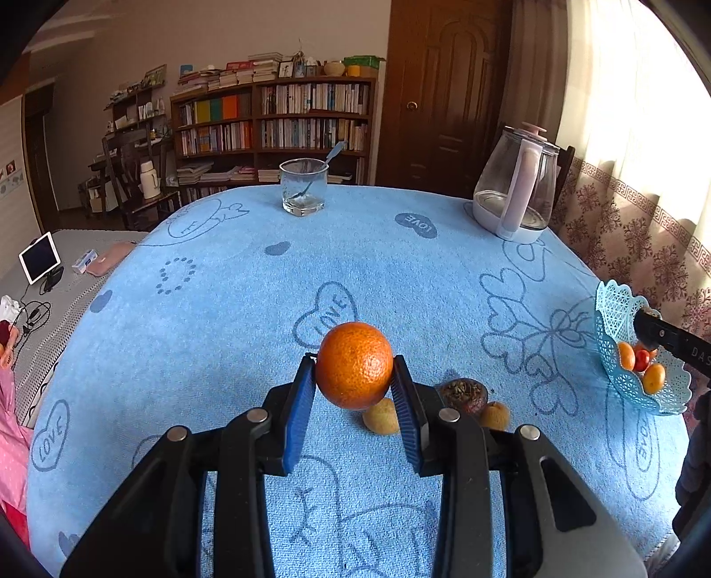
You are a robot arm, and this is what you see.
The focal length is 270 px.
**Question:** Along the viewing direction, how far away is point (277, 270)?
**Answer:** roughly 11.5 in

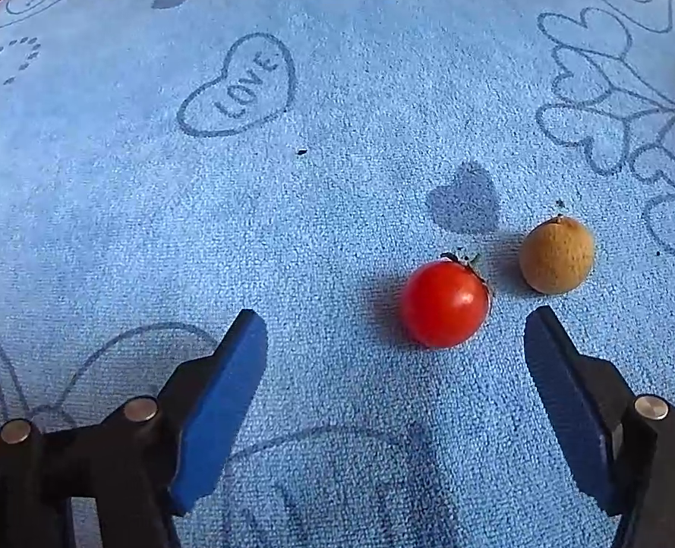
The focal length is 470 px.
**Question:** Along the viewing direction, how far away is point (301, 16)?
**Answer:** roughly 9.9 in

